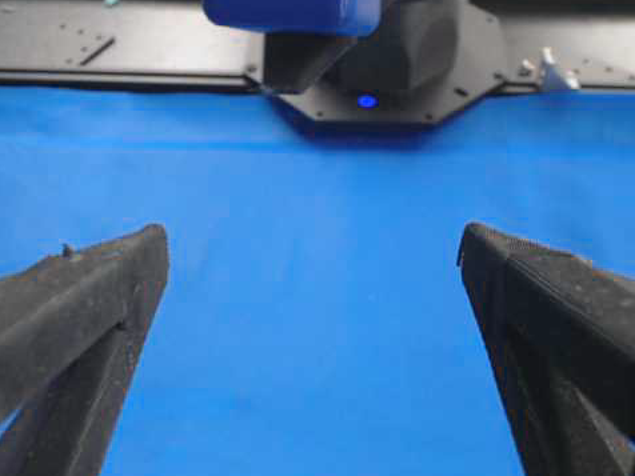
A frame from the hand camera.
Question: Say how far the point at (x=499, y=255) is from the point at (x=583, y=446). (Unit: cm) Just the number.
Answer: 3.2

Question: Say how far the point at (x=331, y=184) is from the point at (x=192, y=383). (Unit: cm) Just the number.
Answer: 17.6

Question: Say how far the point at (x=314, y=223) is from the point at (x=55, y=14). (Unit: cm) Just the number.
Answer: 34.6

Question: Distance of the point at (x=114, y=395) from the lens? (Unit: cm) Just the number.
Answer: 14.0

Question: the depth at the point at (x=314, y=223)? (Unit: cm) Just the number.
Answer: 55.1

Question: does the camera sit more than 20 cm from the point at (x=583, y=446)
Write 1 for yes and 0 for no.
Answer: 0

